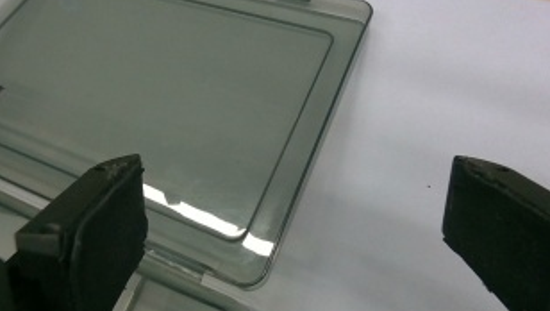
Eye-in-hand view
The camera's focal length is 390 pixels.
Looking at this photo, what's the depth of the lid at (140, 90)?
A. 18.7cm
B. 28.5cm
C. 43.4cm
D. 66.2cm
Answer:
A
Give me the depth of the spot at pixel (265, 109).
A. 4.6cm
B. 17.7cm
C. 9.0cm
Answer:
B
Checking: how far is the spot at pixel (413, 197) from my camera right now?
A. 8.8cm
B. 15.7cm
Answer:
B
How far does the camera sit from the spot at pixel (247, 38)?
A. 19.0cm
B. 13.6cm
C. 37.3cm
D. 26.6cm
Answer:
A
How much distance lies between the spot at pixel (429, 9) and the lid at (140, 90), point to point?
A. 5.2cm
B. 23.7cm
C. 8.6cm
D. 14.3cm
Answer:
D
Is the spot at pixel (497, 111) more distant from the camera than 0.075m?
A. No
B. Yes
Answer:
B
